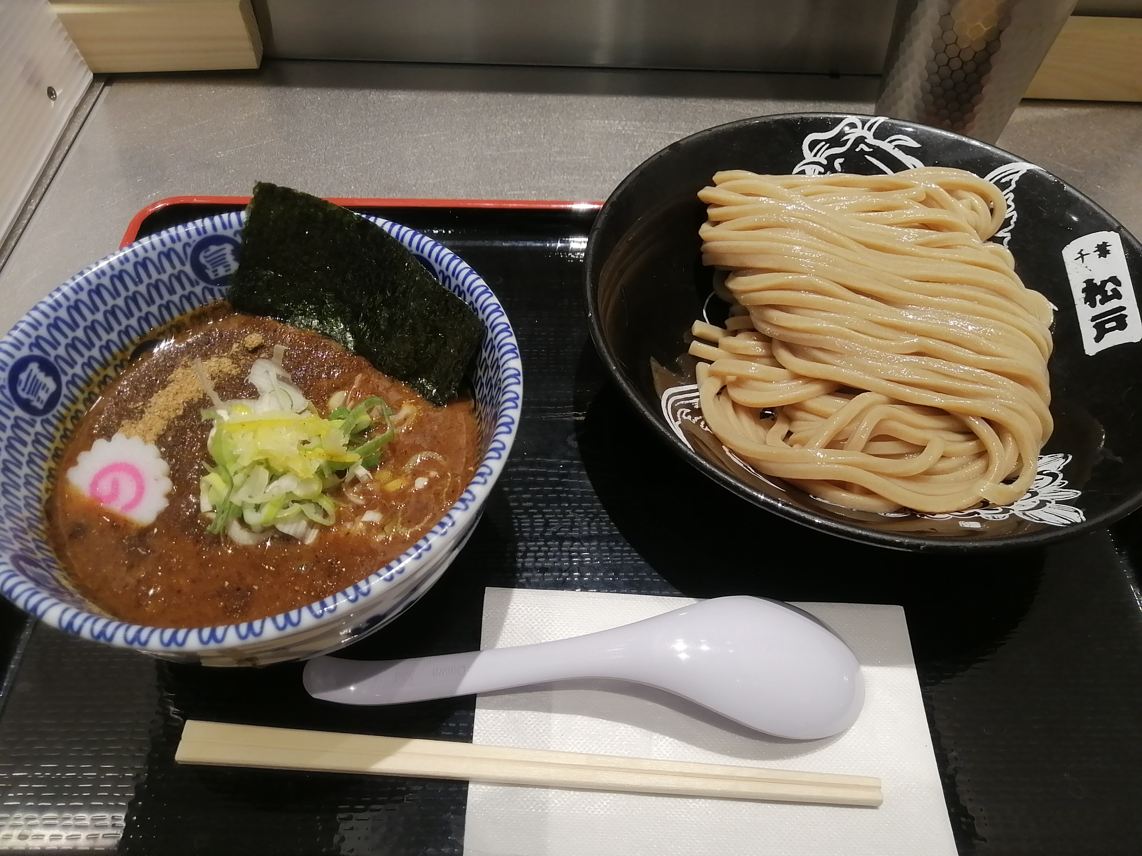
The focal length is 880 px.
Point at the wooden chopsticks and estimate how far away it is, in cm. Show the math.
Position in the image: (506, 766)
Endpoints: (180, 743), (883, 800)
Apparent span = √((883 - 180)² + (800 - 743)²) = 705 px
Real span ≈ 20.9 cm
Depth = focal length · real span / apparent span = 880 · 20.9 / 705 = 26.1 cm
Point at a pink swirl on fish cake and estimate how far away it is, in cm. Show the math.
Position in the image: (123, 477)
Endpoints: (78, 457), (166, 497)
Apparent span = √((166 - 78)² + (497 - 457)²) = 97 px
Real span ≈ 3.1 cm
Depth = focal length · real span / apparent span = 880 · 3.1 / 97 = 28.1 cm
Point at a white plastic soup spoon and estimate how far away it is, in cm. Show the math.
Position in the image: (651, 652)
Endpoints: (308, 670), (857, 666)
Apparent span = √((857 - 308)² + (670 - 666)²) = 549 px
Real span ≈ 17.0 cm
Depth = focal length · real span / apparent span = 880 · 17.0 / 549 = 27.2 cm
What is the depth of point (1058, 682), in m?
0.29
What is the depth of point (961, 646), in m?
0.30
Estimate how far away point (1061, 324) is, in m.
0.35
